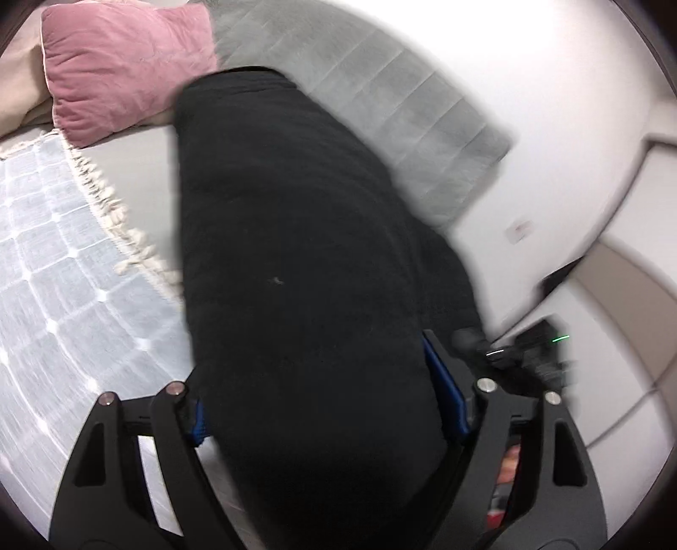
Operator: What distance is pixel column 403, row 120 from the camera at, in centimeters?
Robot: 76.2
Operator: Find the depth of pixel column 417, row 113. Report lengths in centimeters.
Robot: 74.5
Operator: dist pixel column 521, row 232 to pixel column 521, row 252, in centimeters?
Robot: 11.1
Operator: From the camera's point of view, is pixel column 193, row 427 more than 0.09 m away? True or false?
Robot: false
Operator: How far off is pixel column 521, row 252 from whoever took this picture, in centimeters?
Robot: 106.7
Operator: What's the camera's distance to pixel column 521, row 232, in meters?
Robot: 1.021
